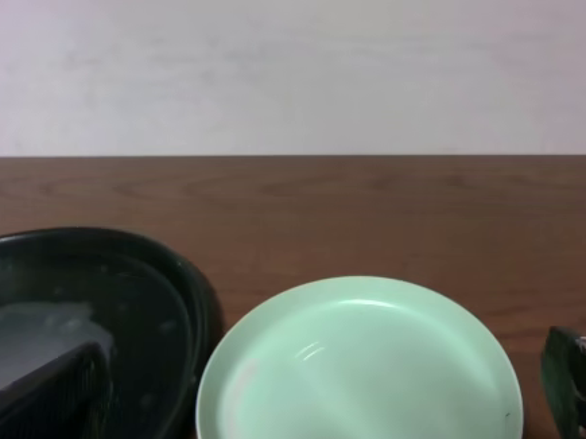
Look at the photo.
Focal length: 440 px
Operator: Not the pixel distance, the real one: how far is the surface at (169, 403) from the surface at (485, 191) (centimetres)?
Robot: The estimated distance from the surface at (485, 191) to the surface at (169, 403) is 40.7 centimetres.
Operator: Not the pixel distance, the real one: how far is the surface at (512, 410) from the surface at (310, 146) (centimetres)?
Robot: The estimated distance from the surface at (310, 146) to the surface at (512, 410) is 44.5 centimetres.
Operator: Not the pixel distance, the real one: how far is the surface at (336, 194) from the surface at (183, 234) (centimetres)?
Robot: The estimated distance from the surface at (183, 234) to the surface at (336, 194) is 18.2 centimetres.
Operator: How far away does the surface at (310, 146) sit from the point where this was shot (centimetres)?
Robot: Along the camera's viewing axis, the surface at (310, 146) is 62.0 centimetres out.
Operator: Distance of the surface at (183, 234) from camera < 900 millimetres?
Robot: yes
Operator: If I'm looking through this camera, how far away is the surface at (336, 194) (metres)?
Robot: The camera is separated from the surface at (336, 194) by 0.524 metres.
